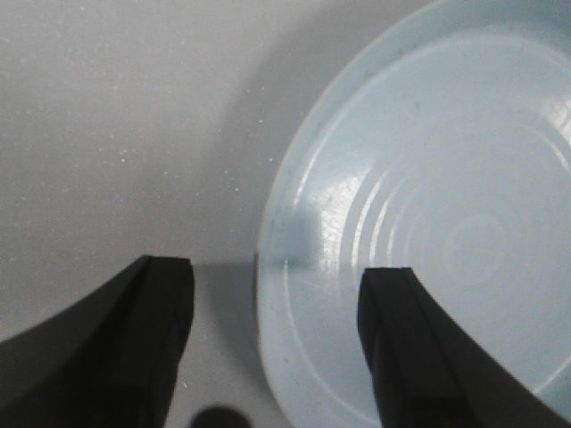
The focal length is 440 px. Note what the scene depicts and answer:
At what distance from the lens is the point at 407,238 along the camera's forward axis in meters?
0.161

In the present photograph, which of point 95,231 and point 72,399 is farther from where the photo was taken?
point 95,231

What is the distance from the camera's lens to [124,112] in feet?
0.420

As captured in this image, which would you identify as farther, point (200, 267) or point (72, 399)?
point (200, 267)

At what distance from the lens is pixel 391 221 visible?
0.519 feet

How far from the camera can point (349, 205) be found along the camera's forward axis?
152 millimetres

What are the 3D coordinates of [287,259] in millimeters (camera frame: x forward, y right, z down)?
(150, 1, 23)

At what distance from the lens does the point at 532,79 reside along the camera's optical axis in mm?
163

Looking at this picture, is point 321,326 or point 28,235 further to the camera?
point 321,326

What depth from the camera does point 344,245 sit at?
15.4cm

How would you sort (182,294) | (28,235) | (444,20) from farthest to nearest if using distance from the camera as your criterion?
1. (444,20)
2. (28,235)
3. (182,294)

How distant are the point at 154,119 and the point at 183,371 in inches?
3.28

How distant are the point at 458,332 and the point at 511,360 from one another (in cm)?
12.2

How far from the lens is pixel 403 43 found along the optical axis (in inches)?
5.79

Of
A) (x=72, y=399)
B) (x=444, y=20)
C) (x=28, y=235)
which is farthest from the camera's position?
(x=444, y=20)

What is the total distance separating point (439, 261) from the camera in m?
0.166

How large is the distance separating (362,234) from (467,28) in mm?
80

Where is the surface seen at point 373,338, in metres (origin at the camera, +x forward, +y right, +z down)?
(0.096, 0.019, 0.032)

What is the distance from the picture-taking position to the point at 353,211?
153 mm

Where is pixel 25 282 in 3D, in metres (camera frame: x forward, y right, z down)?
(0.129, -0.076, 0.026)

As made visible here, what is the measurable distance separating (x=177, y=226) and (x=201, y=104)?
39 millimetres

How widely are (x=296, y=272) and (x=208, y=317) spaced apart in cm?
3.3

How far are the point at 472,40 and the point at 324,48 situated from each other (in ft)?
0.180
